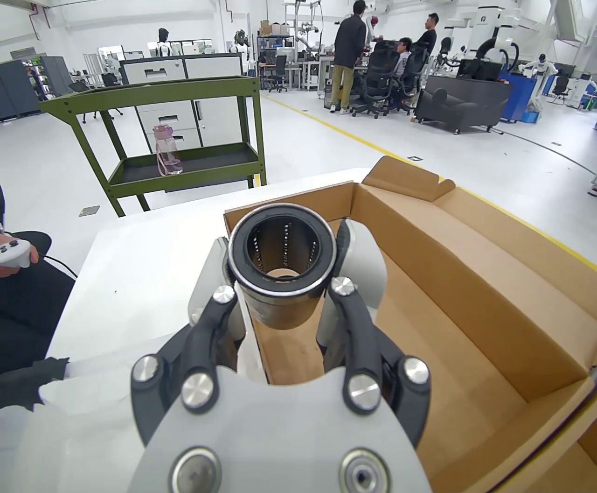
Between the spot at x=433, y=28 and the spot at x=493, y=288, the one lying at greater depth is the spot at x=433, y=28.
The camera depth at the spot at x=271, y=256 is 5 inches.
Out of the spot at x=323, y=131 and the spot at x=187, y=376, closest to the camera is the spot at x=187, y=376.
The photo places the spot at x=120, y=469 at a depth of 6 inches.
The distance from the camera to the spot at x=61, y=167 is 89 inches.
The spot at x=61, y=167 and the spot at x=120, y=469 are 128 inches apart.
